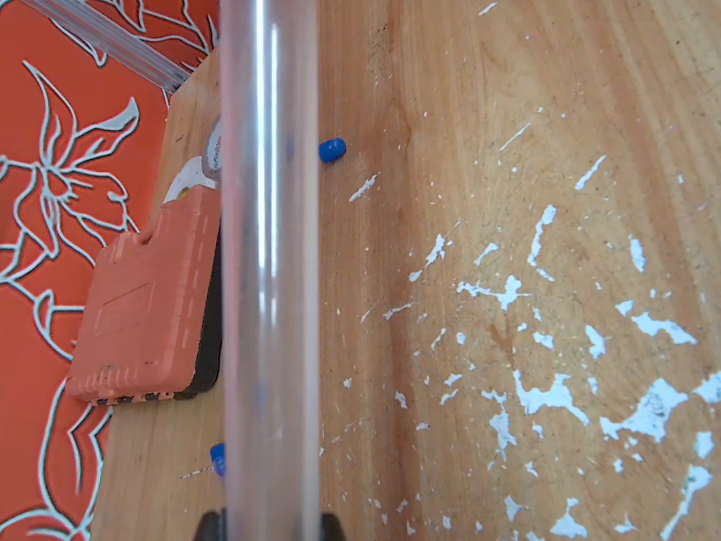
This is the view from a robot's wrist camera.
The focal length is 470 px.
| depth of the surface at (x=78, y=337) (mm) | 581 |
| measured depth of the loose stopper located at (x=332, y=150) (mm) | 394 |
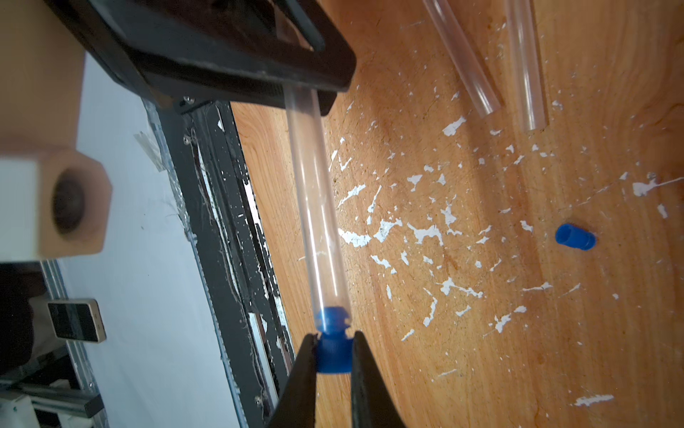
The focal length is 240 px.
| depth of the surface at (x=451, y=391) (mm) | 252 |
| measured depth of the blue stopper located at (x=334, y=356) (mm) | 80 |
